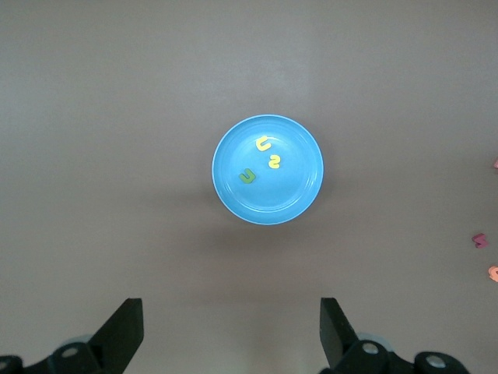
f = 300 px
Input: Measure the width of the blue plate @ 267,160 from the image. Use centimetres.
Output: Somewhere near 19.5 centimetres.
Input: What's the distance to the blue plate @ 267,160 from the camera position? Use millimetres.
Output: Approximately 547 millimetres.
